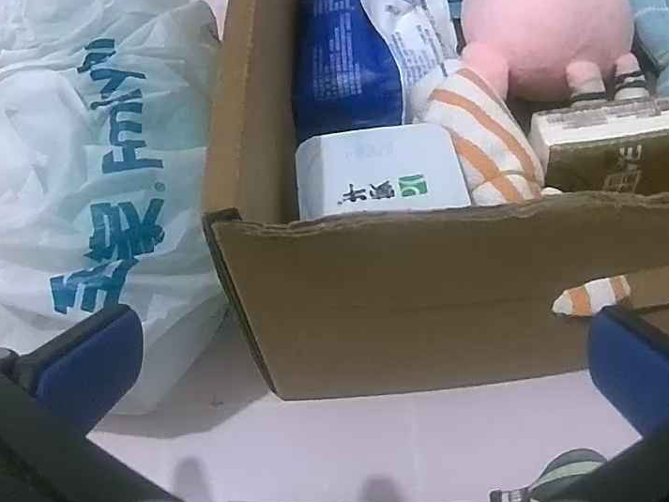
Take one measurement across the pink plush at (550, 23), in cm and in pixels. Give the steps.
Real span ≈ 8.1 cm
Endpoints: (463, 30), (633, 17)
Apparent span = sqrt((633 - 463)^2 + (30 - 17)^2) = 170 px
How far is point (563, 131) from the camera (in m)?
0.265
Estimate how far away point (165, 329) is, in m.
0.214
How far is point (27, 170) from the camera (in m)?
0.220
